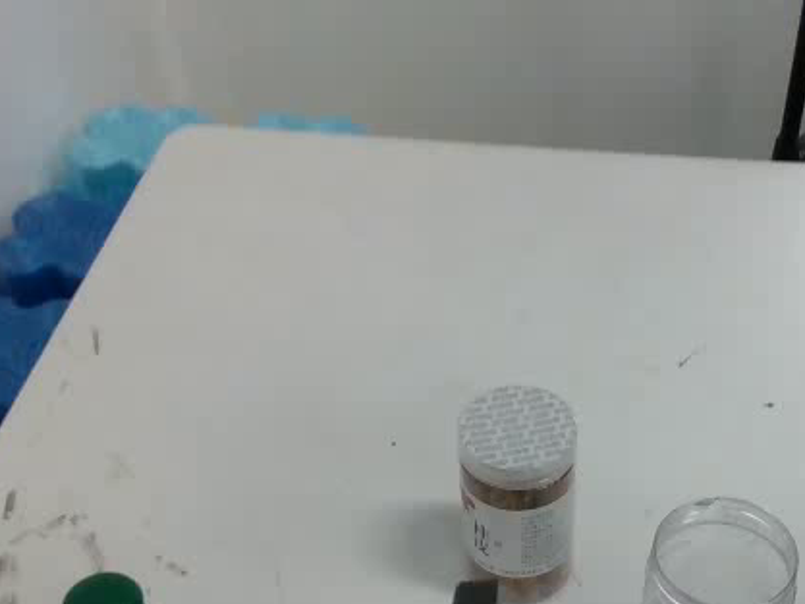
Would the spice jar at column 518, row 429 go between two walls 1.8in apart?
no
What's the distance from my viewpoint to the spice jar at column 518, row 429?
Roughly 24.1in from the viewpoint.
